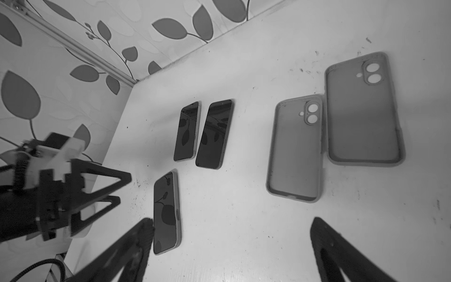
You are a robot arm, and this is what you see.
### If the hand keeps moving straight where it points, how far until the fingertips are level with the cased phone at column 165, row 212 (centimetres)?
17.6

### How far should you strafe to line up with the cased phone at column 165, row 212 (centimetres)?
13.8 to the left

